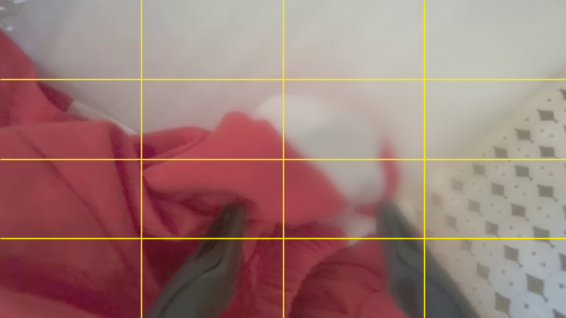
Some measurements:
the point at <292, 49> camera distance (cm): 12.7
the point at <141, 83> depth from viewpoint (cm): 13.8
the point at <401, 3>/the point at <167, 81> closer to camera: point at <401, 3>
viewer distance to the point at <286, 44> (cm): 12.7
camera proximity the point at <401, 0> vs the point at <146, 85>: point at <401, 0>
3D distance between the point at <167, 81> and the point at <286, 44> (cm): 4.9
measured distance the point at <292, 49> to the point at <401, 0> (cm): 4.3
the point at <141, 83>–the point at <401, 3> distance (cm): 10.4
